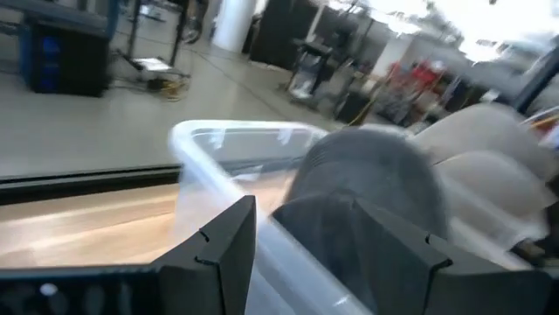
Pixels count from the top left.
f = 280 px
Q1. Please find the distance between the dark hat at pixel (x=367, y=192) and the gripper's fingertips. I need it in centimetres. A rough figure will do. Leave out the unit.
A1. 13

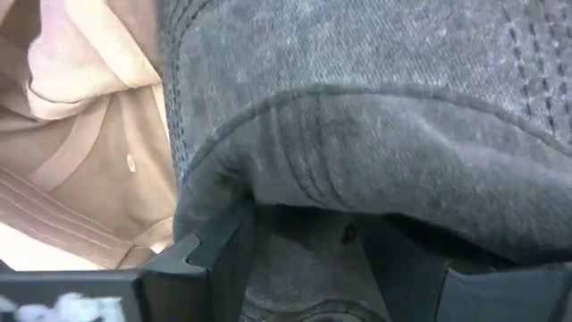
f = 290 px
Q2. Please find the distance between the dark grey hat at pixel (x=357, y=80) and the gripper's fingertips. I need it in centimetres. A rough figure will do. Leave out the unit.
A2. 6

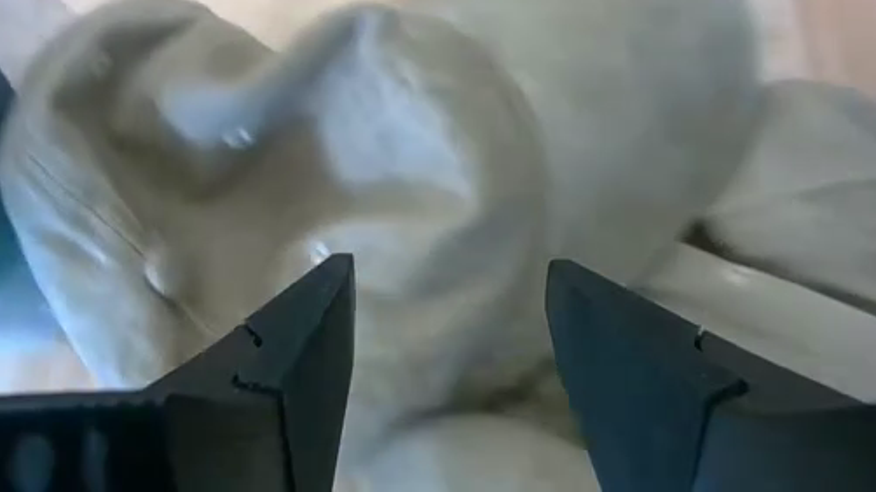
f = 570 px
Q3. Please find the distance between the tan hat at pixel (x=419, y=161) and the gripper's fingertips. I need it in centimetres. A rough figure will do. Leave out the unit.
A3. 5

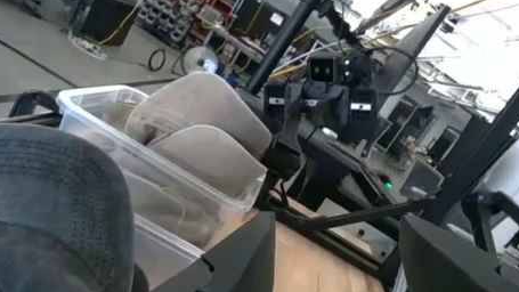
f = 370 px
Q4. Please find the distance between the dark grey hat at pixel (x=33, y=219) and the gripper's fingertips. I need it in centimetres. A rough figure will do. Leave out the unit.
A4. 22

